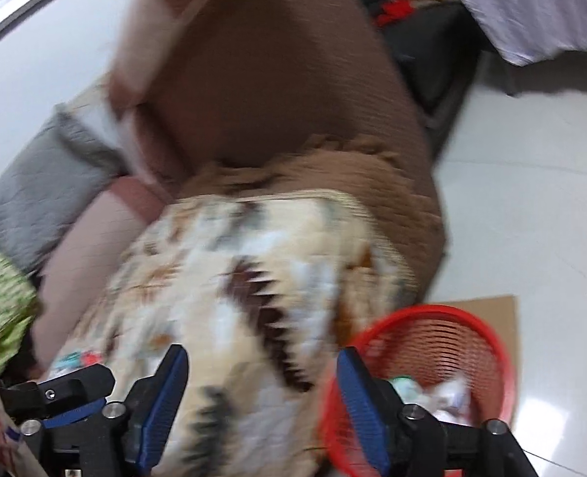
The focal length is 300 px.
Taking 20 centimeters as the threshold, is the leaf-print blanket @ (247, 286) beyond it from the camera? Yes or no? yes
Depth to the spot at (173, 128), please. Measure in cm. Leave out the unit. 85.3
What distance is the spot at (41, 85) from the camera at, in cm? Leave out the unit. 79.3
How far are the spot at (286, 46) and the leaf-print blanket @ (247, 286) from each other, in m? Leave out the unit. 0.352
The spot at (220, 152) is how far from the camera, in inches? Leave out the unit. 29.5
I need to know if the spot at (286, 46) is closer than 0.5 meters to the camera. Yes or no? yes
